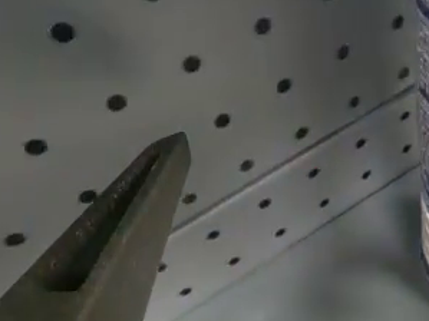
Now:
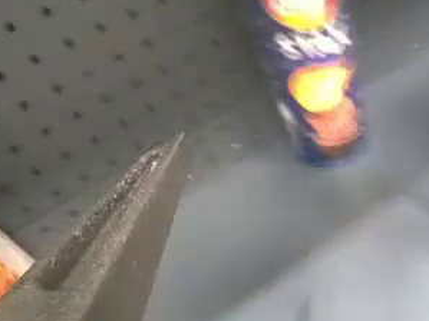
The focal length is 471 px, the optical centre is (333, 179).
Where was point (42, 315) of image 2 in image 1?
on the gripper
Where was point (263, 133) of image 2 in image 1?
[389, 178]
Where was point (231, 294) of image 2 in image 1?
out of view
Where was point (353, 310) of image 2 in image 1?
out of view
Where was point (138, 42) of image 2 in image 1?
out of view
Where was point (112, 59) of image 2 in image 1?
[49, 44]
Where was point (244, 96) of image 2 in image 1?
[372, 114]
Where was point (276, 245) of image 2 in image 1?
out of view
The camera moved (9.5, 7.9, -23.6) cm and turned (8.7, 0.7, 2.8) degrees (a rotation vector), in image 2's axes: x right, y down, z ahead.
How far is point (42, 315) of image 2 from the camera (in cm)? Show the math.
Match in image 1: it moves with the camera, so can't triangulate
Depth by eye ≈ 7.3 cm
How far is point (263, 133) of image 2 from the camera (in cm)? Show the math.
Match in image 1: (389, 178)
Lens distortion: small
Without the rotation = (389, 178) rotated by (-8.7, -0.7, -2.8) degrees = (385, 247)
Disparity in x = 385 - 263 = 122 px
Pixels from centre = 385 - 333 = 52 px
Depth = (focal length * move right - pixels from centre * move ahead) / disparity = (471 * 9.5 - 52 * (-23.6)) / 122 = (4474.5 - (-1227.2)) / 122 = 5701.7 / 122 = 46.7 cm
